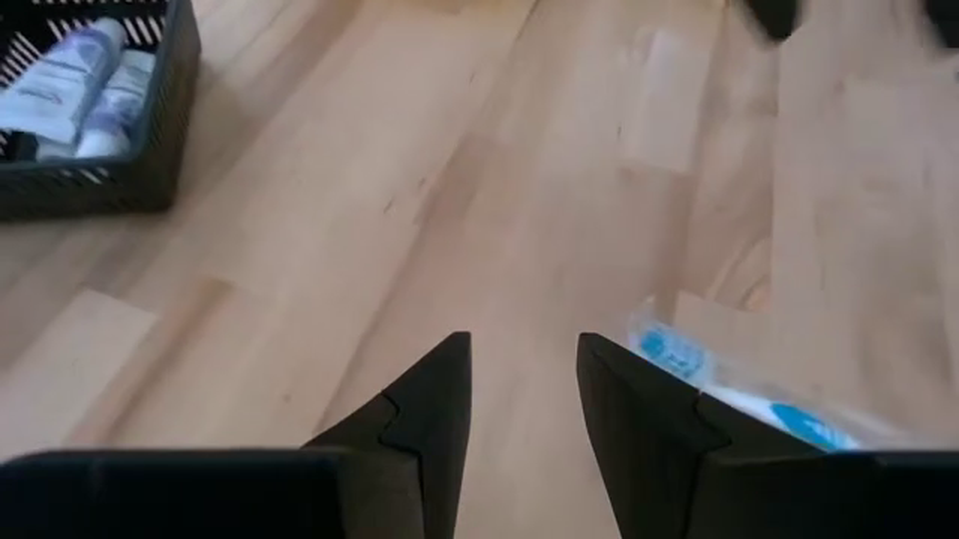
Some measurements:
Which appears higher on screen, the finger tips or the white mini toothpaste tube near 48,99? In the photo, the white mini toothpaste tube near 48,99 appears higher than the finger tips.
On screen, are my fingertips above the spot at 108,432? Yes.
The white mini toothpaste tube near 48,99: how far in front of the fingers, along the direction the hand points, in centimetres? Along the gripper's pointing direction, the white mini toothpaste tube near 48,99 lies ahead of the fingertips by 15.8cm.
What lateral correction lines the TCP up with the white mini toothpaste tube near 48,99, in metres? In the left-right direction, the white mini toothpaste tube near 48,99 is displaced from the claw by 0.228m to the left.
